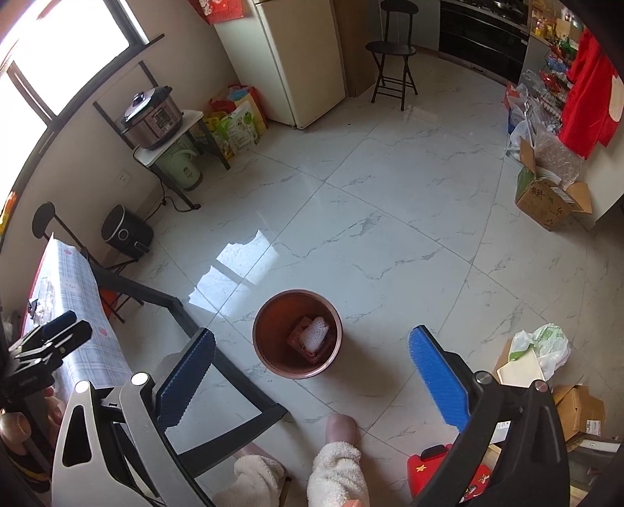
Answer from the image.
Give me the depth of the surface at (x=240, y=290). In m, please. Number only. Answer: 1.015
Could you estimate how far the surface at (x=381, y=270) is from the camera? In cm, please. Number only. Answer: 92.7
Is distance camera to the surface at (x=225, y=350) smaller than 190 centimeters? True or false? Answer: true
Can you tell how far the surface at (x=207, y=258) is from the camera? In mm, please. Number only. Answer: 1115
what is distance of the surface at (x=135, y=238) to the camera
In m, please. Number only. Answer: 1.131
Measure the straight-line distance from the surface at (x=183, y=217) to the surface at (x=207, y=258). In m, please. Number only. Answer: 0.368
